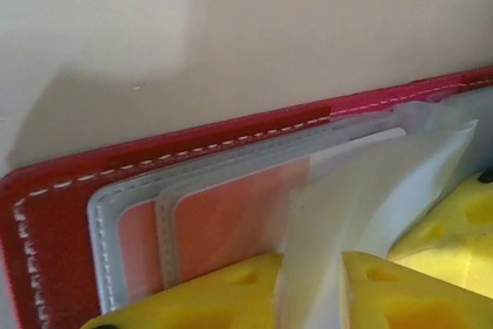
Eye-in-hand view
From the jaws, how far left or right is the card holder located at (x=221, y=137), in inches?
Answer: Best guess: 0.6 inches to the left.
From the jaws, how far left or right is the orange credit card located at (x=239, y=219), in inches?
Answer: Best guess: 0.5 inches to the left.
